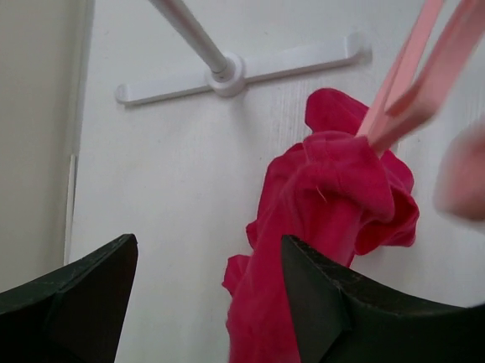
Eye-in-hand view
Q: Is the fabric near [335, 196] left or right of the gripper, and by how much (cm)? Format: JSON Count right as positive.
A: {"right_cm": 6.2}
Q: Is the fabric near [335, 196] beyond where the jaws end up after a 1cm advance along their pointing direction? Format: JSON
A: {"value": true}
